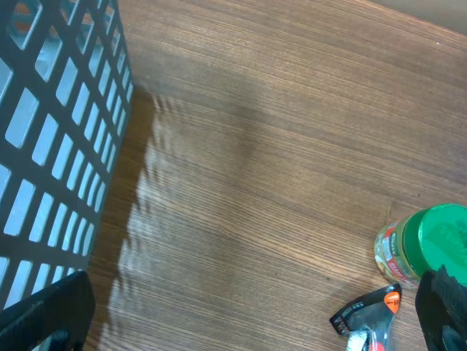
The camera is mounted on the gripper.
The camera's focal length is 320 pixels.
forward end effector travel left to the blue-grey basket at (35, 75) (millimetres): 84
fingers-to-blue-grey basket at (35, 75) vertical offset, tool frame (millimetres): 48 up
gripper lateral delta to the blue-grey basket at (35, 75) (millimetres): 103 to the left
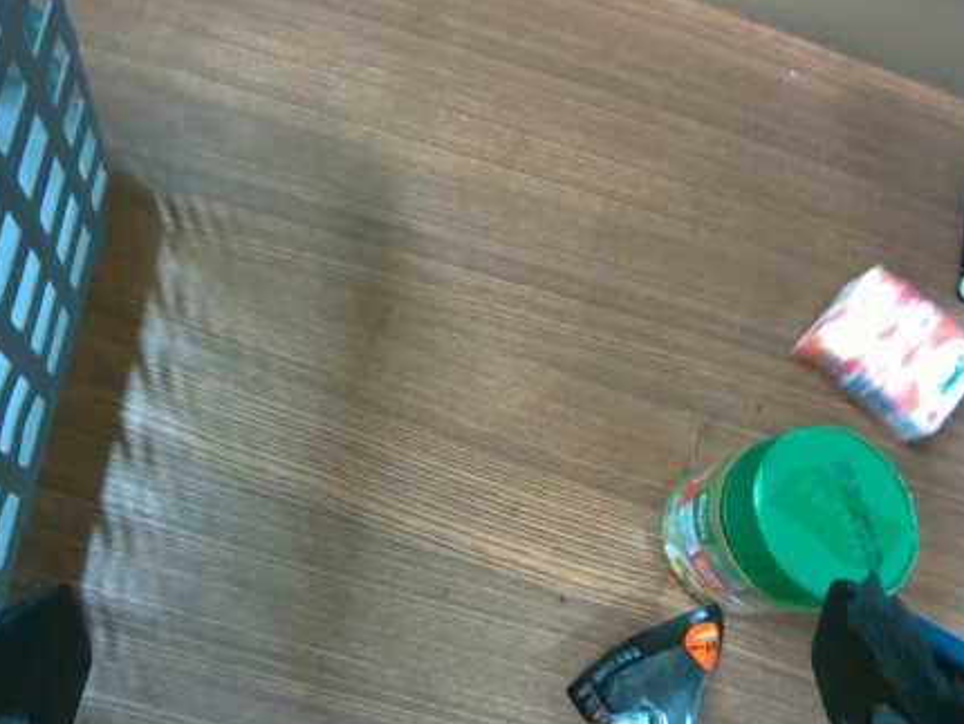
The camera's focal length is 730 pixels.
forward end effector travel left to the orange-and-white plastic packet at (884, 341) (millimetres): 261
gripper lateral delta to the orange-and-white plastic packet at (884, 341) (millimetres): 216 to the right
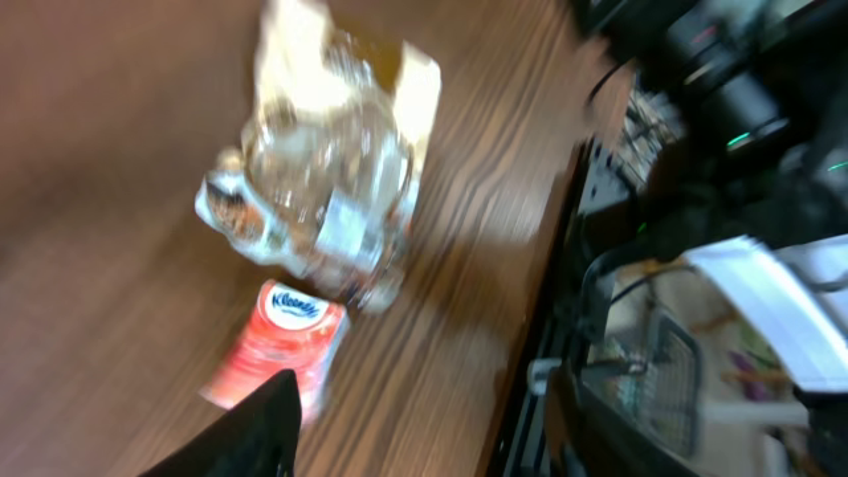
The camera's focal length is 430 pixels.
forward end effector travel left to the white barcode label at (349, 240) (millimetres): 177
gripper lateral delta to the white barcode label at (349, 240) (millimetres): 48 to the left
